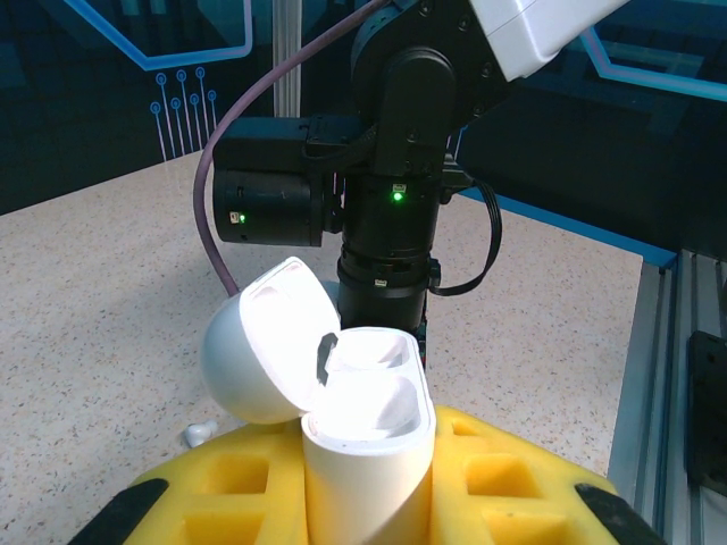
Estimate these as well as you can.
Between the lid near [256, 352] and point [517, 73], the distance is seven inches.
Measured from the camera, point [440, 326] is eighteen inches away.
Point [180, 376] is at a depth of fifteen inches.
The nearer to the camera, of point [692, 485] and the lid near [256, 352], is the lid near [256, 352].
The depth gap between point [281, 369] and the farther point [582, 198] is twenty-four inches.
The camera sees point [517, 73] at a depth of eight inches.
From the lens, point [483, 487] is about three inches away.
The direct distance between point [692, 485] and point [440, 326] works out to nine inches.
